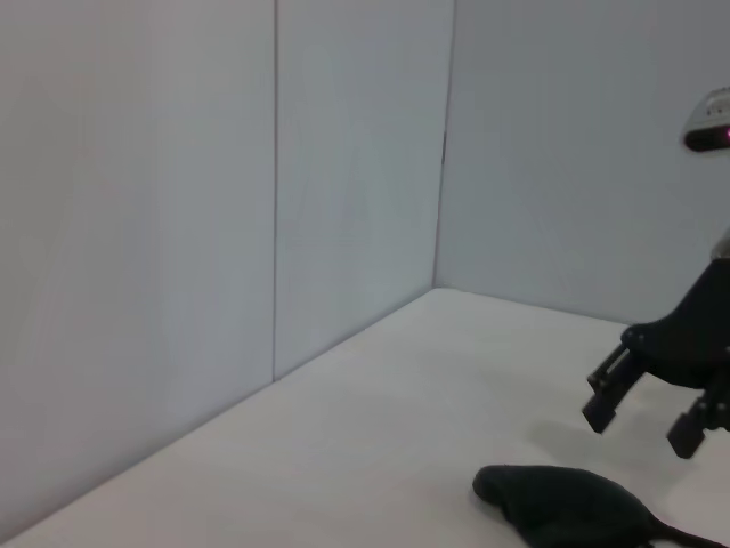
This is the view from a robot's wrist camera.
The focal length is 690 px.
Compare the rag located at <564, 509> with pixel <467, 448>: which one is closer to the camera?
rag located at <564, 509>
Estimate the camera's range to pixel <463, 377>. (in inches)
29.0
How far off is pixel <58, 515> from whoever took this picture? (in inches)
19.3
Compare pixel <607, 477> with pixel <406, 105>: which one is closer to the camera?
pixel <607, 477>
